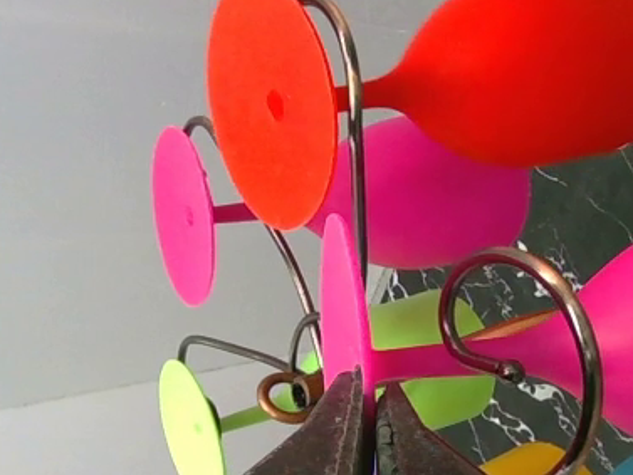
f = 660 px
**Question:** Give the depth of point (217, 37) relative to the camera.
**Answer:** The depth of point (217, 37) is 22.8 cm.

**Question:** How far away from the viewer does point (262, 319) sit?
**Answer:** From the lens, point (262, 319) is about 75.2 cm away.

**Question:** So how far away from us is point (123, 309) in this picture?
**Answer:** Point (123, 309) appears at a camera distance of 66.1 cm.

**Question:** What's the distance between point (262, 319) and point (447, 455)?
**Answer:** Straight-line distance, point (262, 319) to point (447, 455): 66.9 cm.

**Question:** How far away from the viewer does point (68, 125) sit?
**Answer:** Along the camera's viewing axis, point (68, 125) is 53.4 cm out.

**Question:** In terms of depth, which comes first from the camera: point (447, 455) or point (489, 360)?
**Answer:** Between point (489, 360) and point (447, 455), the nearer to the camera turns out to be point (447, 455).

